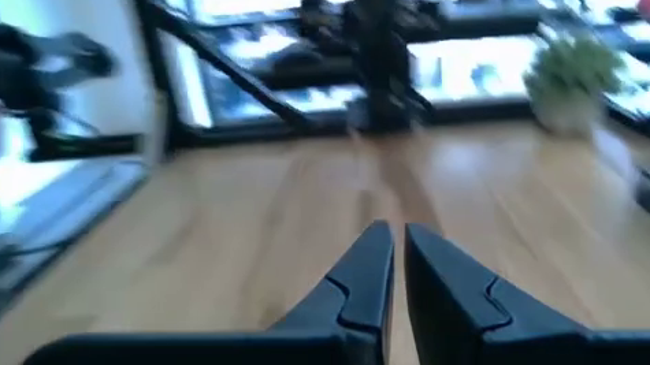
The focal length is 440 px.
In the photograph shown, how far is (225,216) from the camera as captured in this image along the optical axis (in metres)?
0.532

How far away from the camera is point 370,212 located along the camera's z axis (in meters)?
0.496

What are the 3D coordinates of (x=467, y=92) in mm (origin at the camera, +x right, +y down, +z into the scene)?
(260, -164, 784)

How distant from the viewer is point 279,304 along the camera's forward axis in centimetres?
37.4

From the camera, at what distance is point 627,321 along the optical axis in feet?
0.980

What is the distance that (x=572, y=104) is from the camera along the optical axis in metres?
0.601

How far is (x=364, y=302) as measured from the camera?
66mm

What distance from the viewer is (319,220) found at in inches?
19.38

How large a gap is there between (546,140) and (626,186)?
0.527 ft

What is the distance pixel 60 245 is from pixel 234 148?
302 millimetres

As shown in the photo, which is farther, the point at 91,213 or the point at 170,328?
the point at 91,213

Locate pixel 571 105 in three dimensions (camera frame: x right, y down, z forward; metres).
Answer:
(0.353, -0.109, 0.603)

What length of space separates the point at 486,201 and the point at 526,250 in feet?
0.322

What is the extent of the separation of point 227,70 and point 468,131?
40.6 cm

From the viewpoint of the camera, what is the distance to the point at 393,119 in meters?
0.734

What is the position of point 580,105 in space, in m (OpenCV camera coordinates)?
(0.366, -0.109, 0.601)

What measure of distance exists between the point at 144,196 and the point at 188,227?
13.5cm

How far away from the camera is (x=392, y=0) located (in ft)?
1.887

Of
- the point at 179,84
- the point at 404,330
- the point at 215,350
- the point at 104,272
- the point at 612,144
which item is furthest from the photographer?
the point at 179,84

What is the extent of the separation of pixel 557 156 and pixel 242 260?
0.419 meters

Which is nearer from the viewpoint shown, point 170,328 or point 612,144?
point 170,328

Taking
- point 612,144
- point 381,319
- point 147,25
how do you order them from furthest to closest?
point 147,25
point 612,144
point 381,319
